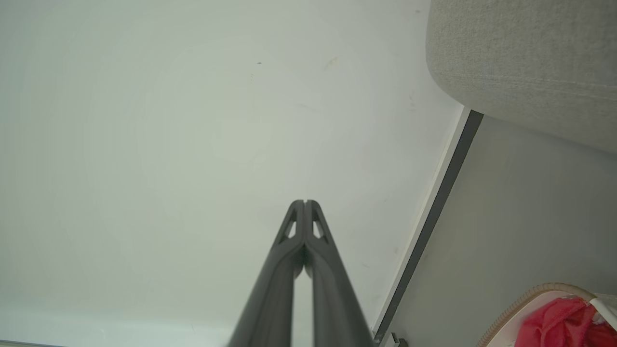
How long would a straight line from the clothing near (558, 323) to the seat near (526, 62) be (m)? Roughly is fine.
0.37 metres.
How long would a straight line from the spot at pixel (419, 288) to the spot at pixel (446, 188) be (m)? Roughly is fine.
0.38 metres.
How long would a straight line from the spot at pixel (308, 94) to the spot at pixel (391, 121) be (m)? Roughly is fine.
0.23 metres.
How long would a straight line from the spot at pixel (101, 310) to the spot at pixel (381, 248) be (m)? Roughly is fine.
1.11 metres.
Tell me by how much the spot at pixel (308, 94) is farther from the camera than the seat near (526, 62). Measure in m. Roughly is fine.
0.39 metres.
